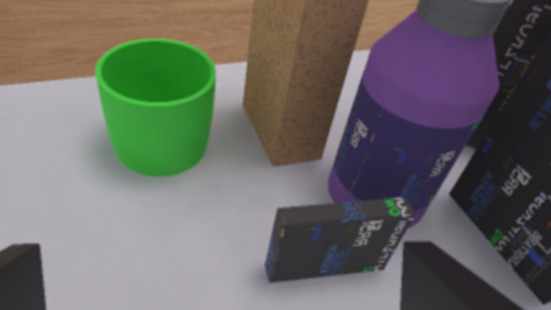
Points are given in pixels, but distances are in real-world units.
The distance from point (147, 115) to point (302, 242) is 9cm.
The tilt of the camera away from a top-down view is 48°.
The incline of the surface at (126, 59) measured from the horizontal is 89°.
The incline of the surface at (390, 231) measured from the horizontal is 90°.
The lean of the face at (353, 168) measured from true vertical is 0°.
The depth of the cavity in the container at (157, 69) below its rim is 4cm.
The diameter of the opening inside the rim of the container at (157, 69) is 5cm.
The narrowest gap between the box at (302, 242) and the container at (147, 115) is 7cm.
